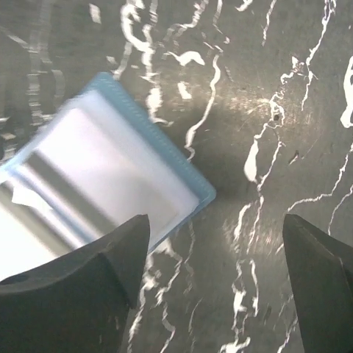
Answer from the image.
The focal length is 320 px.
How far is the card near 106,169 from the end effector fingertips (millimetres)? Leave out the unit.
84

